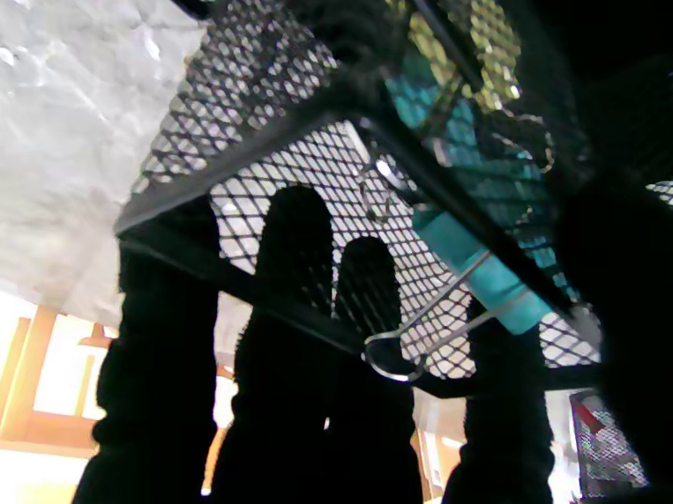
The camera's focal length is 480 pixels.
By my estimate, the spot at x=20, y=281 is 37.7 cm from the camera.
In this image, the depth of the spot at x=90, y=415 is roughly 41.0 cm.
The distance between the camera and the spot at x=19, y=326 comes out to 40.7 cm.
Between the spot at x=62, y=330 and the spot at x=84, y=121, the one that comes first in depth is the spot at x=84, y=121.
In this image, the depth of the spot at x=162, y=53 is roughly 16.9 cm.
